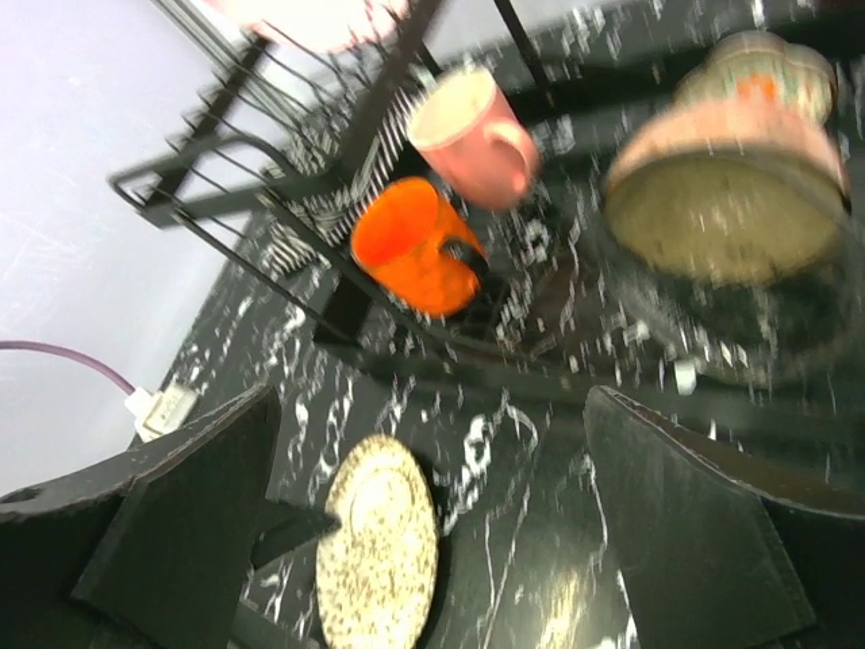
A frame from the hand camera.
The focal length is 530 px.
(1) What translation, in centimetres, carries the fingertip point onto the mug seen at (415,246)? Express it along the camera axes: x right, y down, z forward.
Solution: (-1.5, -8.1, 24.2)
